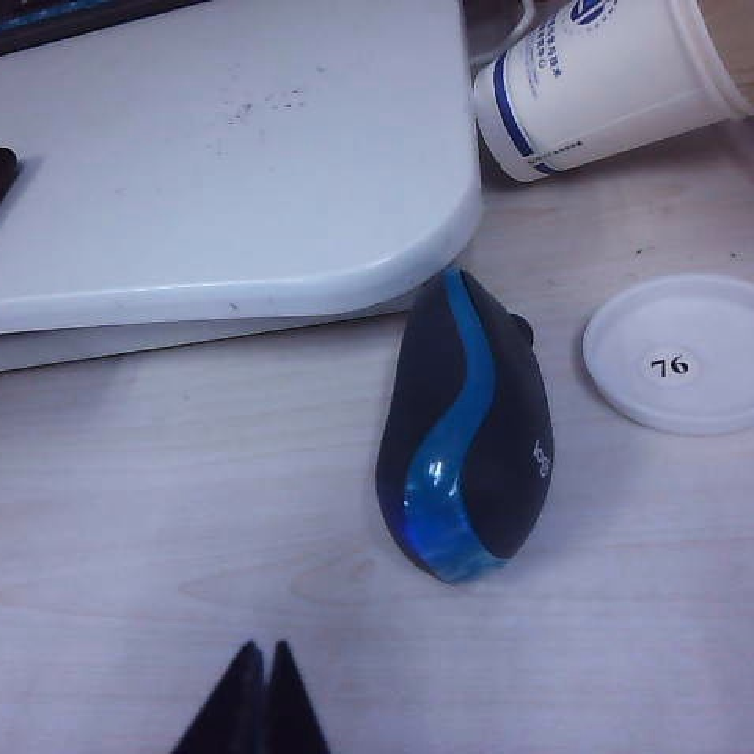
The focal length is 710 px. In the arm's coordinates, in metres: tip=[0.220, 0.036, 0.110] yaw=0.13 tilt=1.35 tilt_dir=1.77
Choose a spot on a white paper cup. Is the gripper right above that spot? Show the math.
White paper cup: pixel (613, 77)
Spot straight below the gripper: below the picture
Gap right in the picture ≈ 0.096 m
Gap up in the picture ≈ 0.221 m
Picture right, in the arm's axes = (cos(yaw), sin(yaw)) = (cos(0.13), sin(0.13)) = (0.992, 0.130)
Picture up, in the arm's axes = (-sin(yaw), cos(yaw)) = (-0.130, 0.992)
Move = gap right * picture right + gap up * picture up = 0.096 * (0.992, 0.130) + 0.221 * (-0.130, 0.992) = (0.067, 0.232) m
Goal = tip + move = (0.220, 0.036) + (0.067, 0.232) = (0.287, 0.268) m
Length of the move = sqrt(0.067^2 + 0.232^2) = 0.241 m
Lined up (within 0.02 m)? 0.241 >= 0.02, so no
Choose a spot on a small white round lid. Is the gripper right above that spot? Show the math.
Small white round lid: pixel (693, 354)
Spot straight below the gripper: below the picture
Gap right in the picture ≈ 0.100 m
Gap up in the picture ≈ 0.136 m
Picture right, in the arm's axes = (cos(yaw), sin(yaw)) = (cos(0.13), sin(0.13)) = (0.992, 0.130)
Picture up, in the arm's axes = (-sin(yaw), cos(yaw)) = (-0.130, 0.992)
Move = gap right * picture right + gap up * picture up = 0.100 * (0.992, 0.130) + 0.136 * (-0.130, 0.992) = (0.082, 0.148) m
Goal = tip + move = (0.220, 0.036) + (0.082, 0.148) = (0.302, 0.184) m
Length of the move = sqrt(0.082^2 + 0.148^2) = 0.169 m
Lined up (within 0.02 m)? 0.169 >= 0.02, so no
